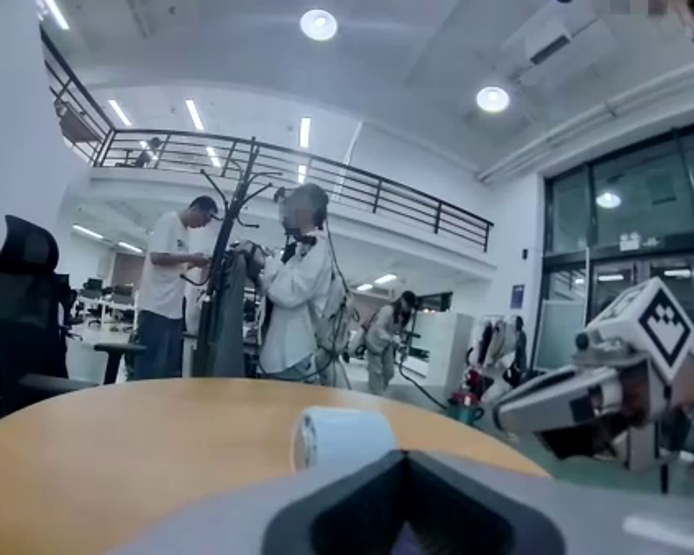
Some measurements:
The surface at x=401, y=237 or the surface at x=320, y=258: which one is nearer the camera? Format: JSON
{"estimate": "surface at x=320, y=258"}
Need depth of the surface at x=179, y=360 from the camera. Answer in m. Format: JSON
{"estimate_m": 1.66}
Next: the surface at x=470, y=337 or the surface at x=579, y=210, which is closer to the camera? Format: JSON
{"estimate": "surface at x=579, y=210"}
